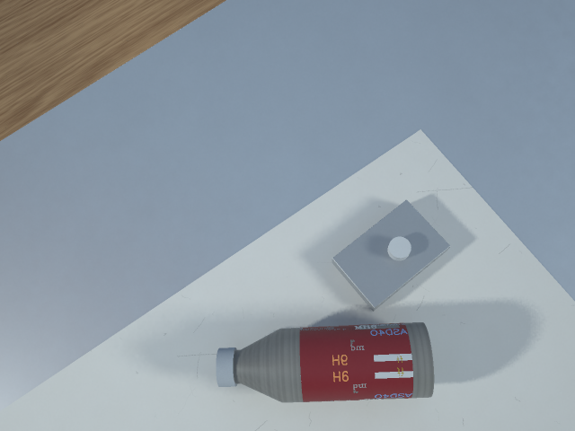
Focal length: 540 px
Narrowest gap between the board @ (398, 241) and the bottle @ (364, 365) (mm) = 17
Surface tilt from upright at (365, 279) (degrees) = 90
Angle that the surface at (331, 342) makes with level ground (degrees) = 28
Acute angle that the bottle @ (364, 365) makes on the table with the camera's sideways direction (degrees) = 2
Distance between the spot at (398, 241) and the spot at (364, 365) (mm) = 112
